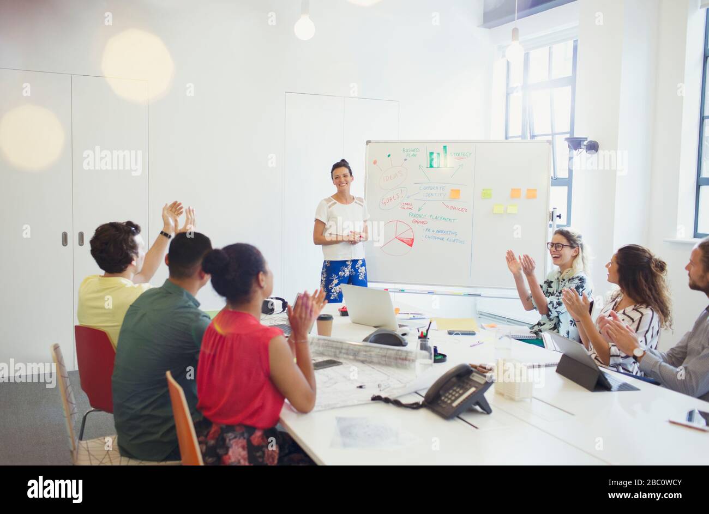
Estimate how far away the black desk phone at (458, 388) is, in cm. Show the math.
Edge pixels: (423, 401), (488, 402)
True size across the view ~ 21.1 cm
Apparent size = sqrt((488 - 423)**2 + (402 - 401)**2) = 65 px
Focal length ~ 570 px
Distance from the camera = focal length * true size / apparent size = 570 * 21.1 / 65 = 185.0 cm
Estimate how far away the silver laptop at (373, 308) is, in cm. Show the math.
Edge pixels: (340, 286), (398, 330)
True size across the view ~ 37.6 cm
Apparent size = sqrt((398 - 340)**2 + (330 - 286)**2) = 73 px
Distance from the camera = focal length * true size / apparent size = 570 * 37.6 / 73 = 293.6 cm
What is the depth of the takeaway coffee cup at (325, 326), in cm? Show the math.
Edge pixels: (325, 313), (325, 336)
True size across the view ~ 10.9 cm
Apparent size = 336 - 313 = 23 px
Distance from the camera = focal length * true size / apparent size = 570 * 10.9 / 23 = 270.1 cm
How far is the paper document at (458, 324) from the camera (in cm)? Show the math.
Edge pixels: (434, 323), (477, 324)
True size across the view ~ 23.3 cm
Apparent size = sqrt((477 - 434)**2 + (324 - 323)**2) = 43 px
Distance from the camera = focal length * true size / apparent size = 570 * 23.3 / 43 = 308.9 cm
